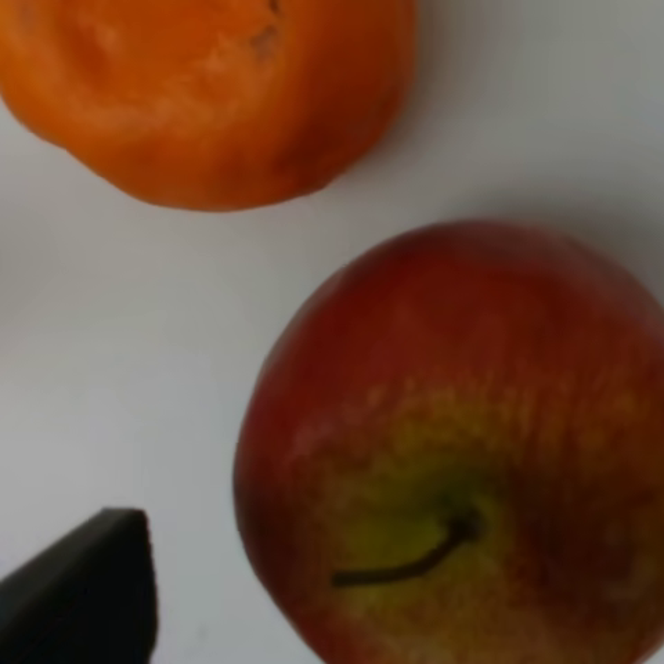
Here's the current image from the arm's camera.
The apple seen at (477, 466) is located 0.5 inches from the end effector's fingertips.
